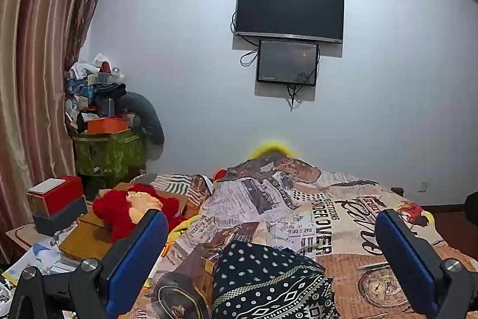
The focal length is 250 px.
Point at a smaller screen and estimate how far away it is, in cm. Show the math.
Position in the image: (287, 63)
Opposite edges: (257, 60), (316, 64)
Size in pixels = sqrt((316 - 257)^2 + (64 - 60)^2) = 59 px
Real size: about 39.5 cm
Distance = focal length * real size / size in pixels = 250 * 39.5 / 59 = 167.4 cm
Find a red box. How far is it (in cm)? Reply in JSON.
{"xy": [59, 194], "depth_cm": 78.1}
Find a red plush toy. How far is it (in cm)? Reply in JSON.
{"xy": [131, 208], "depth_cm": 63.6}
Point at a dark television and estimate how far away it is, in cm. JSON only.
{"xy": [289, 9], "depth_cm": 154.1}
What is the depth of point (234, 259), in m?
0.454
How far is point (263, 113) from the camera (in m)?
1.766
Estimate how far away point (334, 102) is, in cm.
172.9
